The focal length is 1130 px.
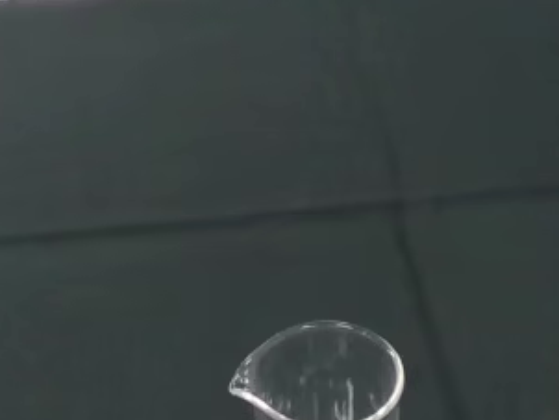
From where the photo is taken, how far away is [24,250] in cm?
72.2

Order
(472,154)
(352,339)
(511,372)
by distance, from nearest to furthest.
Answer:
(352,339)
(511,372)
(472,154)

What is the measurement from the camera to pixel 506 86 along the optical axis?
0.855m

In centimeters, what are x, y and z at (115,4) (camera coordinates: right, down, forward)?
(-13.8, -17.3, 98.1)

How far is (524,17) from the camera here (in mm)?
935

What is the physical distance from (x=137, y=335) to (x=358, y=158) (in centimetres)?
22.1

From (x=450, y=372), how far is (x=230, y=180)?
229mm

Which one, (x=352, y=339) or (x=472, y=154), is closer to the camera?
(x=352, y=339)

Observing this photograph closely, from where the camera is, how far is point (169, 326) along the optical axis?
66.0 cm

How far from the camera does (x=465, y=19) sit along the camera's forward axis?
3.071ft

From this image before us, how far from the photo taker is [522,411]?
23.42 inches

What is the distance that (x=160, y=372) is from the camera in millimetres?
630

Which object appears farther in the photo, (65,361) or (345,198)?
(345,198)

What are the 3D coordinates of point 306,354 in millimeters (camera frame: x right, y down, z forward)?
(12, 67, 517)

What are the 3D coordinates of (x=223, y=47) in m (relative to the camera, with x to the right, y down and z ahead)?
(-0.045, -0.129, 0.917)

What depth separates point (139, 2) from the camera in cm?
98.2

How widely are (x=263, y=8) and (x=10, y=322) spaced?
405 mm

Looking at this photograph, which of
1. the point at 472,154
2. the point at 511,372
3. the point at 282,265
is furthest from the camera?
the point at 472,154

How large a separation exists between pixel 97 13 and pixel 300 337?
1.747 feet

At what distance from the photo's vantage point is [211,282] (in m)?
0.691

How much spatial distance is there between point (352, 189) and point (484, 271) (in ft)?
0.383

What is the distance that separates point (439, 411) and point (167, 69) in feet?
1.333
